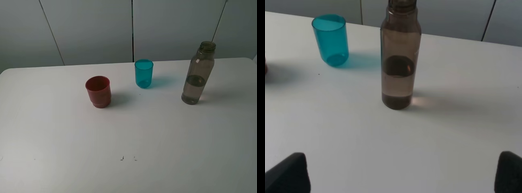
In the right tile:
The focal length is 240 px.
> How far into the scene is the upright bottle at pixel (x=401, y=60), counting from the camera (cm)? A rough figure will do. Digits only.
40
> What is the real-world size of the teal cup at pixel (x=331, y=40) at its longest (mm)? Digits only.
115
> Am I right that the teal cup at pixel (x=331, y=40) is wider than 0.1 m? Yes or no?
No
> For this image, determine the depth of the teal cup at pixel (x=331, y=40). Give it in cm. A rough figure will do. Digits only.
52
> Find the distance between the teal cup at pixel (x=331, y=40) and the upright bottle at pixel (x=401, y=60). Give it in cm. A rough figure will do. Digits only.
20
